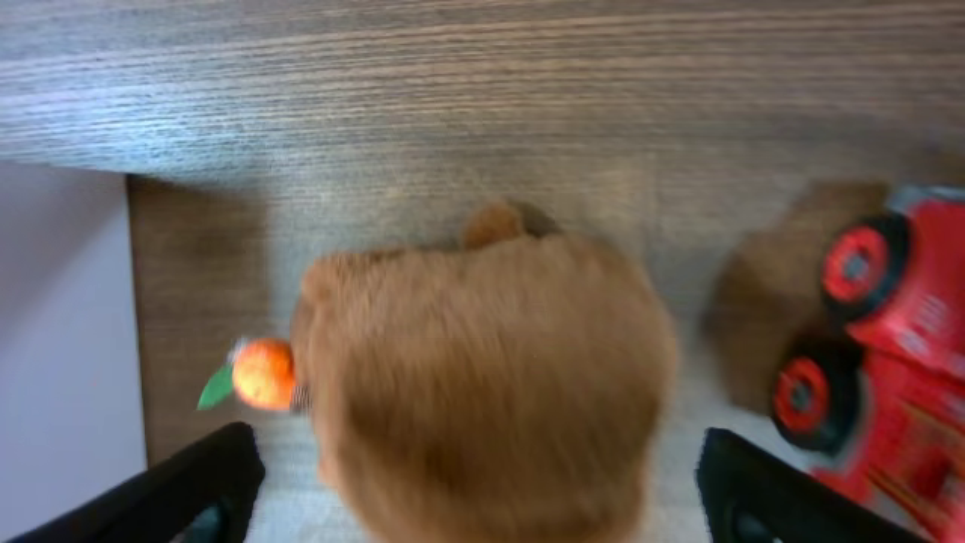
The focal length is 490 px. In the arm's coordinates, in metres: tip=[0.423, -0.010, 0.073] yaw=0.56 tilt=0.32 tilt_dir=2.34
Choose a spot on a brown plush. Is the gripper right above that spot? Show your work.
Brown plush: at (430, 364)
Going straight down, the gripper lands at: (484, 406)
Gap right in the picture ≈ -0.013 m
Gap up in the picture ≈ 0.009 m
Picture right, in the arm's axes = (cos(yaw), sin(yaw)) = (cos(0.56), sin(0.56)) = (0.847, 0.531)
Picture up, in the arm's axes = (-sin(yaw), cos(yaw)) = (-0.531, 0.847)
Move = gap right × picture right + gap up × picture up = -0.013 × (0.847, 0.531) + 0.009 × (-0.531, 0.847) = (-0.016, 0.001) m
Goal = tip + move = (0.423, -0.010) + (-0.016, 0.001) = (0.407, -0.009) m
Distance to move = √((-0.016)² + 0.001²) = 0.016 m
Lined up (within 0.02 m)? 0.016 < 0.02, so yes
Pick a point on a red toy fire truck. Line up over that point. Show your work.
Red toy fire truck: at (869, 385)
Going straight down, the gripper lands at: (484, 406)
Gap right in the picture ≈ 0.105 m
Gap up in the picture ≈ -0.001 m
Picture right, in the arm's axes = (cos(yaw), sin(yaw)) = (cos(0.56), sin(0.56)) = (0.847, 0.531)
Picture up, in the arm's axes = (-sin(yaw), cos(yaw)) = (-0.531, 0.847)
Move = gap right × picture right + gap up × picture up = 0.105 × (0.847, 0.531) + (-0.001) × (-0.531, 0.847) = (0.089, 0.055) m
Goal = tip + move = (0.423, -0.010) + (0.089, 0.055) = (0.512, 0.045) m
Distance to move = √(0.089² + 0.055²) = 0.105 m
Lined up before moving (within 0.02 m)? 0.105 ≥ 0.02, so no
